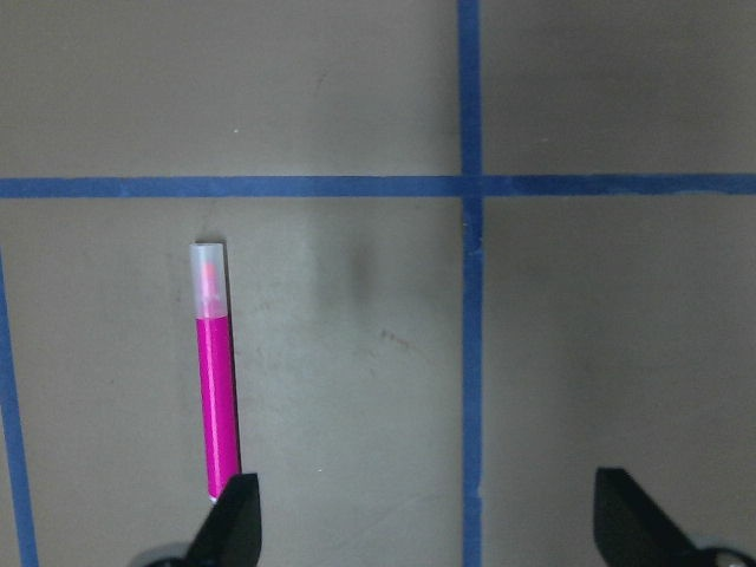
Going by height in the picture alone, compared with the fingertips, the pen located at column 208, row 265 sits higher.
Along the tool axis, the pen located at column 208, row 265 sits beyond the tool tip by 112 mm.
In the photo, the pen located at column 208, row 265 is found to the left of the gripper.
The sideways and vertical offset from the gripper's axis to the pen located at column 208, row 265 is 97 mm left and 55 mm up.
